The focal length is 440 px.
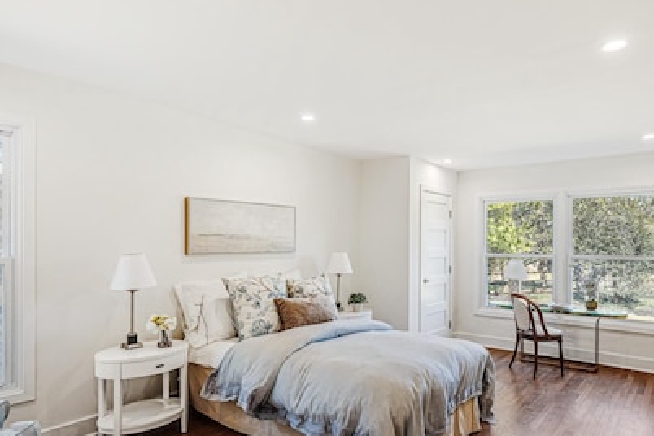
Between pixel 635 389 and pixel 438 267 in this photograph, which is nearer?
pixel 635 389

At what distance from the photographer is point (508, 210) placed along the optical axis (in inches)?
223

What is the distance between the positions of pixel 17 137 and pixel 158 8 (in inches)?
57.5

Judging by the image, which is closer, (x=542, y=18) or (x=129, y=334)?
(x=542, y=18)

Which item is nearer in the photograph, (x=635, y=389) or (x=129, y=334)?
(x=129, y=334)

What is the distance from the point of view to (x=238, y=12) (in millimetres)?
2168

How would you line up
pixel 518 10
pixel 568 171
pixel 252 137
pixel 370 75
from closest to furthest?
pixel 518 10, pixel 370 75, pixel 252 137, pixel 568 171

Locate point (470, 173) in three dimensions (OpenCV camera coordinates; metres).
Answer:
(2.02, -0.61, 6.00)

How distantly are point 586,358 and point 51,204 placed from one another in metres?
5.47

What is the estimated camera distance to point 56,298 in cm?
297

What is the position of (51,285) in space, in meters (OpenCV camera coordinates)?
(-1.80, 0.46, 2.95)

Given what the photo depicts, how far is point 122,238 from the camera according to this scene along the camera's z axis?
10.9 feet

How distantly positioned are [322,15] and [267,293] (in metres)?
2.24

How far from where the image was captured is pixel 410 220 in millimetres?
5083

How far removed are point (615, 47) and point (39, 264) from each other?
3.67 meters

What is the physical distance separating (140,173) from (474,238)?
4.28 m

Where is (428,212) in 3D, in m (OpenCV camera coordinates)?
(1.30, -0.06, 5.44)

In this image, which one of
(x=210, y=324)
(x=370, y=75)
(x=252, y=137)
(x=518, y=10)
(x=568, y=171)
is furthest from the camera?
(x=568, y=171)

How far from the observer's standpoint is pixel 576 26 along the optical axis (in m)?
2.15

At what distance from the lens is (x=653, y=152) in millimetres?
4620

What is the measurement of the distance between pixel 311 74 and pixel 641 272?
4326 mm

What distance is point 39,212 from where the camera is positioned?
2931mm

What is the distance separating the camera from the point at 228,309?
3.60 meters
